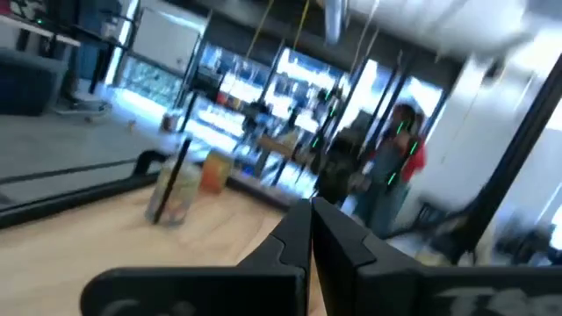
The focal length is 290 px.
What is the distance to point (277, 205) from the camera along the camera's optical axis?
0.773 m

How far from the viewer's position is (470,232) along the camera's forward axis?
0.696m

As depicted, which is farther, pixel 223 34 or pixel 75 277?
pixel 223 34

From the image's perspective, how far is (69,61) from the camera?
3309 millimetres

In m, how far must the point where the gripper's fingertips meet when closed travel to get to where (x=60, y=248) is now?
0.294

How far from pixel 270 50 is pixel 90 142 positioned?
250.0cm

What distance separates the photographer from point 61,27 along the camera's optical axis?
3293 mm

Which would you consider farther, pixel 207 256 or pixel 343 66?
pixel 343 66

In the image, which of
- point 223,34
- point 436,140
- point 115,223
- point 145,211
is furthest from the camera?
point 223,34

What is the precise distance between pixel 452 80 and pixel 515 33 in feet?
2.515

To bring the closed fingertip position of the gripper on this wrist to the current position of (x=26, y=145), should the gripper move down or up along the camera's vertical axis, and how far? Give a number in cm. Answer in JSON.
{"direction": "up", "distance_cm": 14.0}

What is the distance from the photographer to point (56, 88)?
2.954 meters

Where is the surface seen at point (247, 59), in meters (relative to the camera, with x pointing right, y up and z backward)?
(-0.520, 1.442, -4.035)

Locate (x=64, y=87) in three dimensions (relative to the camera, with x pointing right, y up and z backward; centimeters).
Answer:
(-260.6, 87.2, -334.2)

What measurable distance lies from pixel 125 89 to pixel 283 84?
244.3cm

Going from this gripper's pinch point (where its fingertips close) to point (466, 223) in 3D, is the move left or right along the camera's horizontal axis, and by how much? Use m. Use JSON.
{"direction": "right", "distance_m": 0.444}

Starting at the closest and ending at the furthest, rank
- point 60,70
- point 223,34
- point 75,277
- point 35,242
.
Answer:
point 75,277
point 35,242
point 60,70
point 223,34

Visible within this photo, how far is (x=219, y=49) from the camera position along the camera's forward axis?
4086 mm

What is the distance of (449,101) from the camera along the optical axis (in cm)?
360.7

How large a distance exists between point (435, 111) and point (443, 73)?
1.611 feet

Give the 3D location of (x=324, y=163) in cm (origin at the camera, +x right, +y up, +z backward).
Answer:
(8.4, -0.6, -58.6)

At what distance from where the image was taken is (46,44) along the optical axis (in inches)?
122.89

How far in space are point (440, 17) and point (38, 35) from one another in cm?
447.9

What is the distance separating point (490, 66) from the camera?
11.645ft

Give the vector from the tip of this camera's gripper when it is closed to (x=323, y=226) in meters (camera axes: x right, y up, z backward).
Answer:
(0.002, 0.000, 0.026)

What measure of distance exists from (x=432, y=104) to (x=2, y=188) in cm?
421.6

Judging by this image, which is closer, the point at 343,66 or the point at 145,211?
the point at 145,211
